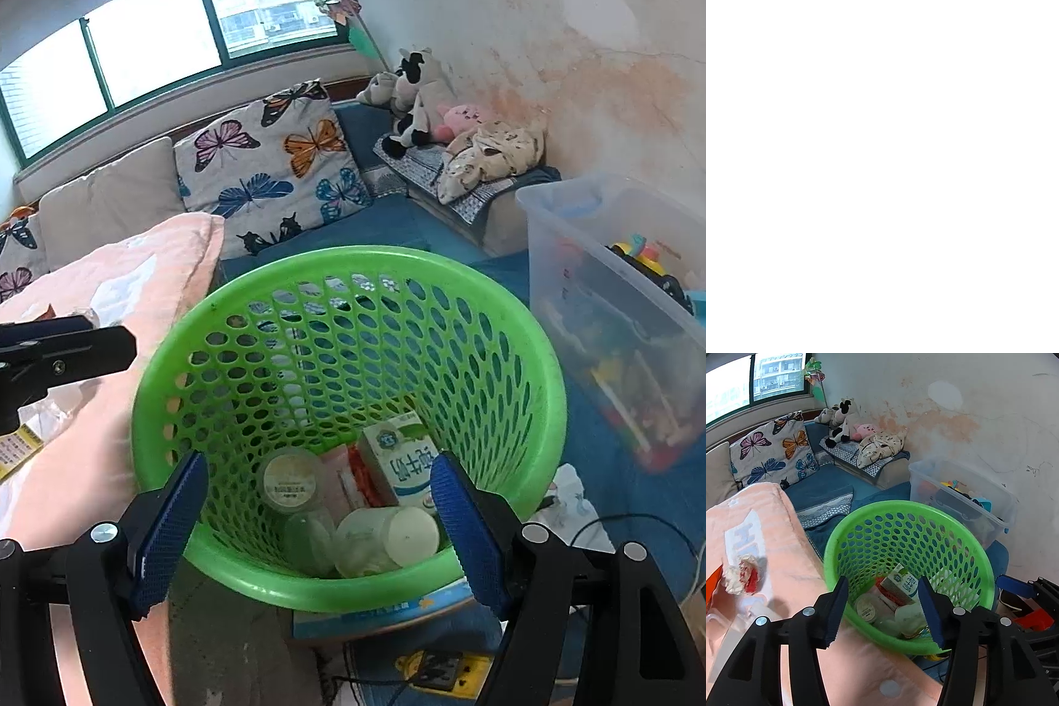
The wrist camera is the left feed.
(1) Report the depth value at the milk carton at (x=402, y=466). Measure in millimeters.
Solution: 347 mm
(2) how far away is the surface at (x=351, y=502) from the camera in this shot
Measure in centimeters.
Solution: 35.3 cm
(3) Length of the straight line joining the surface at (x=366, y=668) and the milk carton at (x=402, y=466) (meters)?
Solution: 0.248 m
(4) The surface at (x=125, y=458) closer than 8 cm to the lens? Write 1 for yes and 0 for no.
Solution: 0
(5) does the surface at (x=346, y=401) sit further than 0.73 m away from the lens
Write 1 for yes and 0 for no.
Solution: 0
